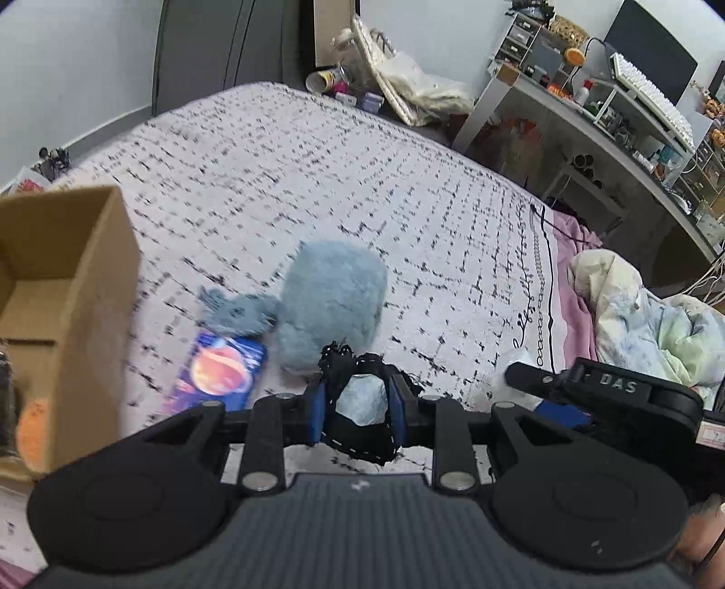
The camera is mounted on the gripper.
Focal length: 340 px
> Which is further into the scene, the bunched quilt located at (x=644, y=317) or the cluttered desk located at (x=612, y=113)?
cluttered desk
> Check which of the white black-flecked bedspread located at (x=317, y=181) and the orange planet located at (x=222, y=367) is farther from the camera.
white black-flecked bedspread
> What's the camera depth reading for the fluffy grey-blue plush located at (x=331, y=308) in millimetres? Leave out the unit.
199
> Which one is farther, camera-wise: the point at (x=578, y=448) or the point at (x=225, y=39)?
point at (x=225, y=39)
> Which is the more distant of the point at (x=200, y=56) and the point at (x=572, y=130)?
point at (x=200, y=56)
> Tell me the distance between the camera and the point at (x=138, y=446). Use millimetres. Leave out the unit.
61
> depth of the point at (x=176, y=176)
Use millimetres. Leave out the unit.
347
